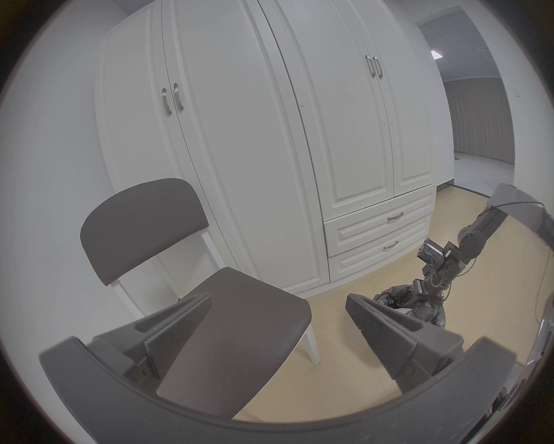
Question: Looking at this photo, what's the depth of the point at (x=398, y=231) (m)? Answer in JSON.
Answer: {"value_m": 0.688}

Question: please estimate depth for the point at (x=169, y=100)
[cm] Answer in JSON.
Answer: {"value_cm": 35.2}

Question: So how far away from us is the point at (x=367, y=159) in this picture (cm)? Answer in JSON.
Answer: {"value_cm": 52.5}

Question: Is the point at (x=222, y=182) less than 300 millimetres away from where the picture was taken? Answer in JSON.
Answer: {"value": false}

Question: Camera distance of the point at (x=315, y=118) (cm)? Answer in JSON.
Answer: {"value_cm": 44.7}

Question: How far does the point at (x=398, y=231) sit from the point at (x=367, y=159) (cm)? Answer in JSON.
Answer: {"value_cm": 46.4}

